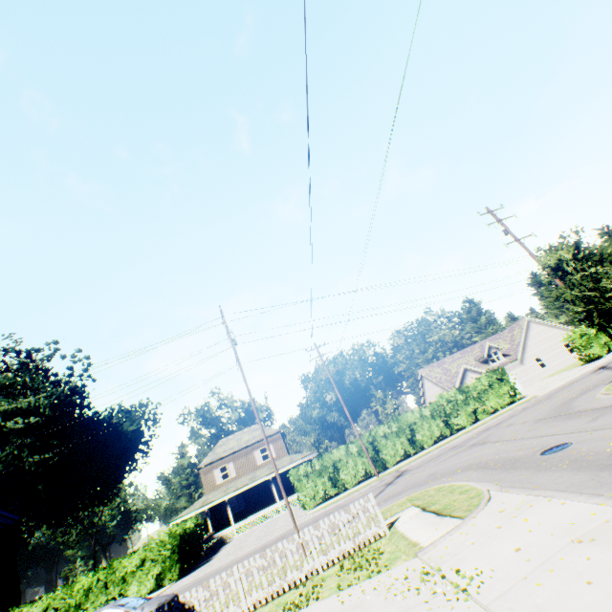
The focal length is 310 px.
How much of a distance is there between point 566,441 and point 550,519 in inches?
243

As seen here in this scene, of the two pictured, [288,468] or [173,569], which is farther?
[288,468]

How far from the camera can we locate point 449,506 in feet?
32.3

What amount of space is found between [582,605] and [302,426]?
7740 centimetres

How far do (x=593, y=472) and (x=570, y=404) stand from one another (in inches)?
443

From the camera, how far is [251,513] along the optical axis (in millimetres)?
34281

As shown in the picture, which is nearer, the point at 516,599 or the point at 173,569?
the point at 516,599

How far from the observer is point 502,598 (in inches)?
194

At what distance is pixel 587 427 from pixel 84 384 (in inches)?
2357

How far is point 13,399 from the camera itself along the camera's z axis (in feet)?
134

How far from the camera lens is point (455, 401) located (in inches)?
1077

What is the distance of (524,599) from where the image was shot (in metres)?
4.67

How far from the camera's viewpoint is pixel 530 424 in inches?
648

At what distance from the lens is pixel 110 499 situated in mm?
50344

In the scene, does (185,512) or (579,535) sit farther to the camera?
(185,512)

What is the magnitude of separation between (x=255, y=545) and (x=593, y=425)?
20.4m

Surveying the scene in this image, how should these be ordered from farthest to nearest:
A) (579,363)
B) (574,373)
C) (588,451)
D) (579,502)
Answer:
(579,363) > (574,373) > (588,451) > (579,502)

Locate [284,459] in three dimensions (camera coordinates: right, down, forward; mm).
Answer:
(-2527, 18025, 35938)

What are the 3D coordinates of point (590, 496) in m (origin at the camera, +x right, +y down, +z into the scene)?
(6.09, 4.08, 6.55)

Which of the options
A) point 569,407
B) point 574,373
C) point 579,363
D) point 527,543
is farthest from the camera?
point 579,363

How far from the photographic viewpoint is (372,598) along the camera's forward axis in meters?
6.55

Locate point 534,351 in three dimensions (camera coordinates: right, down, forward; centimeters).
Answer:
(3046, 607, 4088)

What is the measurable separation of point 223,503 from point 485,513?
34350 mm
